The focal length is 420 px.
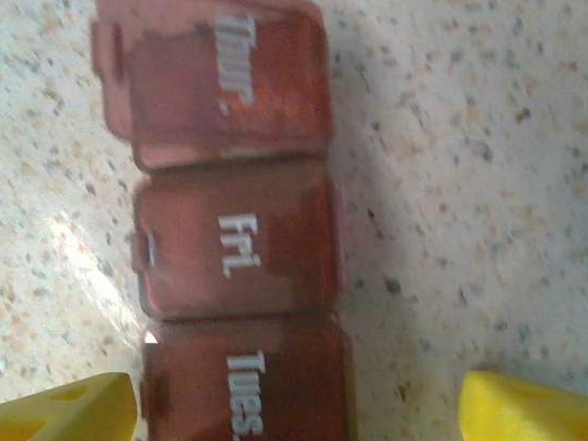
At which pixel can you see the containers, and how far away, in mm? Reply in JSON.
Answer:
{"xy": [235, 265], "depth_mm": 83}

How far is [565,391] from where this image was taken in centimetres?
7.7

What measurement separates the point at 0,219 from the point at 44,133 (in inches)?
1.00

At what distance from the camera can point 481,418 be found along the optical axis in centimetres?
8.3

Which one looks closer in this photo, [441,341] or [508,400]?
[508,400]

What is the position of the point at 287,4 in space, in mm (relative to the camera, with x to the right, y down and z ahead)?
(-1, -43, 85)

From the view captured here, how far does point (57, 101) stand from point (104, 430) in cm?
8.1

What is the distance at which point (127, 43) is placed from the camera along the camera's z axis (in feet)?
0.27

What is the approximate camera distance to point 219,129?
0.08m

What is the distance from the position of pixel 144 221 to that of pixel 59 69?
55 millimetres

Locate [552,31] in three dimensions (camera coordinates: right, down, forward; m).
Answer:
(0.058, -0.042, 0.096)

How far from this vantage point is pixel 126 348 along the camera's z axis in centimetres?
10.2

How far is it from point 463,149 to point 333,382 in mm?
59

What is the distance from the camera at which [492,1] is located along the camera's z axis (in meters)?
0.10

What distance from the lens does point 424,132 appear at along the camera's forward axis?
3.85 inches

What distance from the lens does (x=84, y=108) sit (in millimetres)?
107
